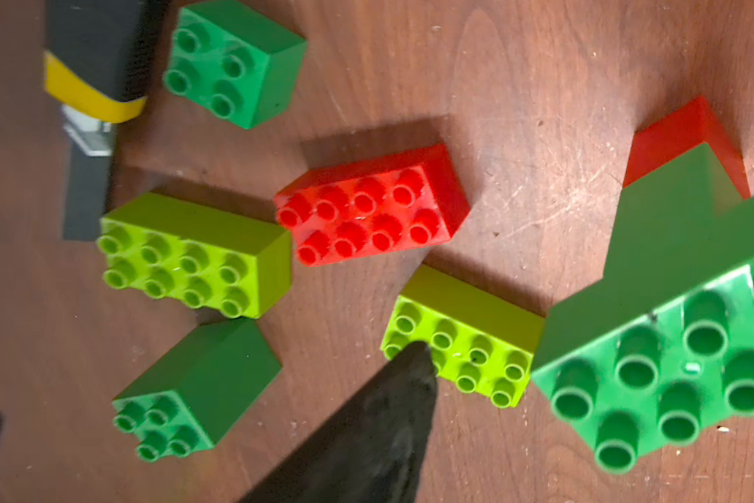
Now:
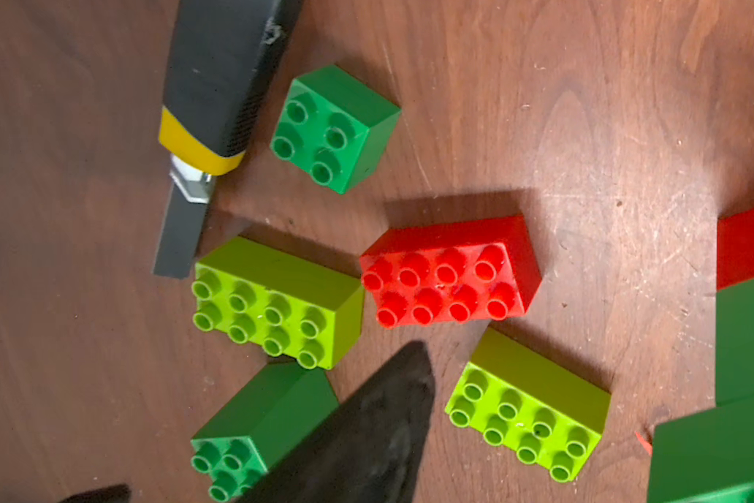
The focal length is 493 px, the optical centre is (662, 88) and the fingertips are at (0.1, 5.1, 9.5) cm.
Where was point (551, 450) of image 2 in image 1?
[491, 378]
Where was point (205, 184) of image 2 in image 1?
[104, 135]
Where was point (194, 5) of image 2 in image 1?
out of view
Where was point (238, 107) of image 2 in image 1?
[129, 45]
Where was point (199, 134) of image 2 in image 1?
[89, 78]
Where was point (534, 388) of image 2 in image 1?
[469, 317]
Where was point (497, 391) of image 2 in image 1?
[430, 322]
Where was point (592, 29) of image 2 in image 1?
out of view
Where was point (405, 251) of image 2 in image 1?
[321, 184]
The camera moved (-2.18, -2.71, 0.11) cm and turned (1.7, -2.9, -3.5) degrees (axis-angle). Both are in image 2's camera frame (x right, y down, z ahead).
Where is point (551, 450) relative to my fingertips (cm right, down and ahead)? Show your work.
Match in image 1: (491, 378)
Lens distortion: small
With the camera's turn undone = (491, 378) rotated by (-1.7, 2.9, 3.5) degrees = (498, 383)
Parallax in y = 383 - 450 = -67 px
Pixels from centre = 383 - 88 = 295 px
Depth = (focal length * move down - pixels from centre * move ahead) / parallax = (493 * (-2.71) - 295 * 0.11) / (-67) = (-1336.03 - 32.45) / (-67) = -1368.48 / (-67) = 20.4 cm
Right of the camera ~ -4.6 cm
Down from the camera ~ 14.0 cm
From the fingertips = (right, down, depth) - fingertips = (-4.6, 14.0, 20.4) - (0.1, 5.1, 9.5) = (-4.7, 8.9, 10.9) cm
Between the fingers? no
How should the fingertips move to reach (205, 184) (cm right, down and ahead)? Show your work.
Match in image 1: (104, 135)
Lens distortion: small
With the camera's turn undone = (104, 135) rotated by (-1.7, 2.9, 3.5) degrees = (155, 115)
Parallax in y = 115 - 184 = -69 px
Pixels from centre = 115 - 88 = 27 px
Depth = (focal length * move down - pixels from centre * move ahead) / parallax = (493 * (-2.71) - 27 * 0.11) / (-69) = (-1336.03 - 2.97) / (-69) = -1339 / (-69) = 19.4 cm
Right of the camera ~ -18.0 cm
Down from the camera ~ 3.6 cm
From the fingertips = (right, down, depth) - fingertips = (-18.0, 3.6, 19.4) - (0.1, 5.1, 9.5) = (-18.1, -1.5, 9.9) cm
Between the fingers? no
